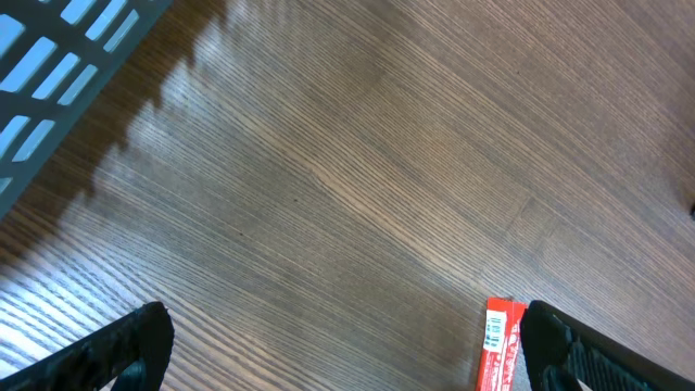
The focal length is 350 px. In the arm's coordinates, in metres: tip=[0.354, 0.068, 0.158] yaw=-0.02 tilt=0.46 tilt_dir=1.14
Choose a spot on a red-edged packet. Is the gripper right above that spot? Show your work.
Red-edged packet: pixel (505, 311)
Going straight down, the gripper lands at: (302, 233)
Error right in the image ≈ 0.172 m
Error up in the image ≈ -0.071 m
Image right, in the arm's axes = (cos(yaw), sin(yaw)) = (cos(-0.02), sin(-0.02)) = (1.000, -0.020)
Image up, in the arm's axes = (-sin(yaw), cos(yaw)) = (0.020, 1.000)
Move = error right × image right + error up × image up = 0.172 × (1.000, -0.020) + (-0.071) × (0.020, 1.000) = (0.171, -0.074) m
Goal = tip + move = (0.354, 0.068) + (0.171, -0.074) = (0.525, -0.006) m
Length of the move = √(0.171² + (-0.074)²) = 0.186 m
Lined up (within 0.02 m)? 0.186 ≥ 0.02, so no
